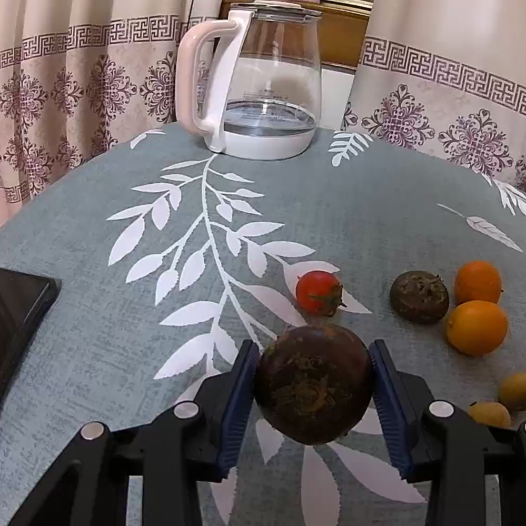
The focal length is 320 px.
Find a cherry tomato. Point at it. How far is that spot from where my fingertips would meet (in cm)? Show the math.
Where the fingertips would meet: at (310, 352), depth ≈ 13.1 cm
Cherry tomato: at (318, 292), depth ≈ 18.6 cm
Forward = object depth - fingertip depth = 18.6 - 13.1 = 5.5 cm
Right of the fingertips ≈ 0.5 cm
Down from the fingertips ≈ -2.1 cm
Total distance = √(forward² + right² + down²) = √(5.5² + 0.5² + (-2.1)²) = 5.9 cm
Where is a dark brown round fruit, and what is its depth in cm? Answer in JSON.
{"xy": [313, 385], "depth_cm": 9.9}
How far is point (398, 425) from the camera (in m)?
0.075
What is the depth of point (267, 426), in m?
0.137
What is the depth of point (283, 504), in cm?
10.9
